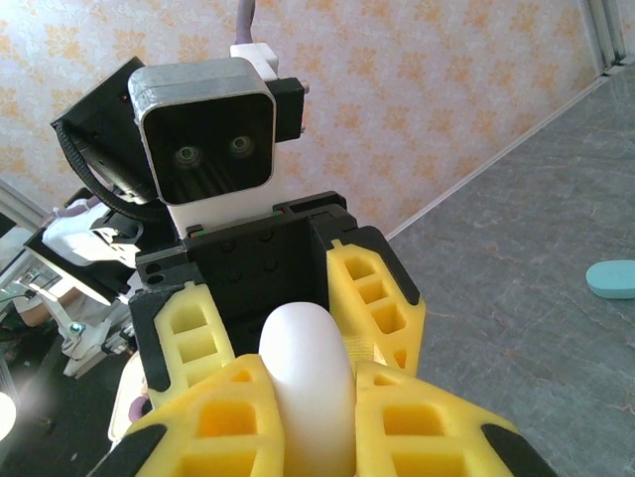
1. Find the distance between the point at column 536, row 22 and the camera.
about 70.5 cm
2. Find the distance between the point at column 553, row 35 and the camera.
about 72.1 cm
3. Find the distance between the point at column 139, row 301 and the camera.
about 12.6 cm
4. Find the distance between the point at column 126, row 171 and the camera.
about 21.2 cm
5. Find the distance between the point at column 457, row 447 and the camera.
about 5.8 cm
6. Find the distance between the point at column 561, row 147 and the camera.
about 64.6 cm
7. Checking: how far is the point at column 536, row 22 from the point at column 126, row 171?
about 78.8 cm
